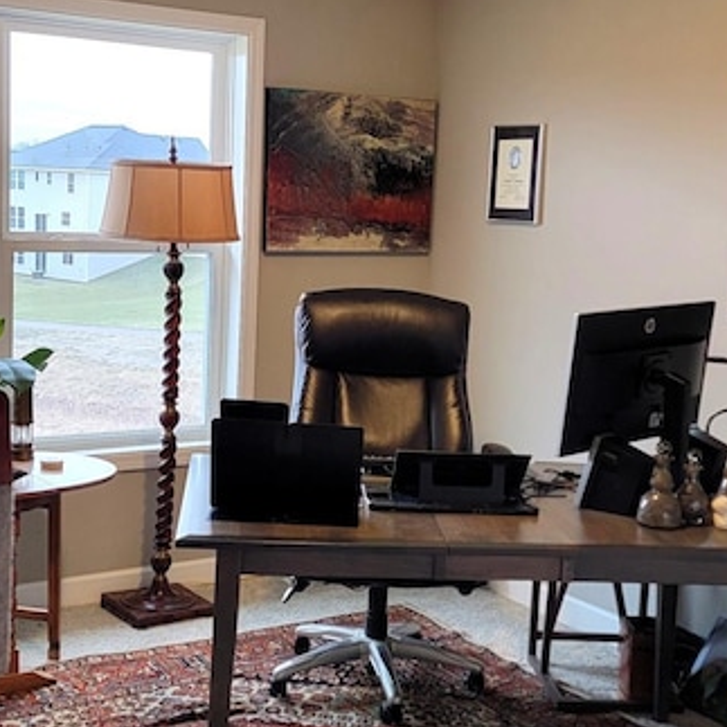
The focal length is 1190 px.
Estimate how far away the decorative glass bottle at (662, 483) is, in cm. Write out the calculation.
Endpoints: (668, 444), (653, 530)
Actual size ≈ 21.4 cm
Size in pixels = √((668 − 653)² + (530 − 444)²) = 87 px
Depth = focal length × actual size ÷ size in pixels = 1190 × 21.4 ÷ 87 = 292.7 cm
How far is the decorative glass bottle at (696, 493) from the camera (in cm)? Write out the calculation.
Endpoints: (690, 450), (701, 526)
Actual size ≈ 19.5 cm
Size in pixels = √((701 − 690)² + (526 − 450)²) = 77 px
Depth = focal length × actual size ÷ size in pixels = 1190 × 19.5 ÷ 77 = 301.4 cm
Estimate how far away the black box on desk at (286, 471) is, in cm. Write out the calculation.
Endpoints: (211, 471), (362, 471)
Actual size ≈ 35.3 cm
Size in pixels = 362 − 211 = 151 px
Depth = focal length × actual size ÷ size in pixels = 1190 × 35.3 ÷ 151 = 278.2 cm
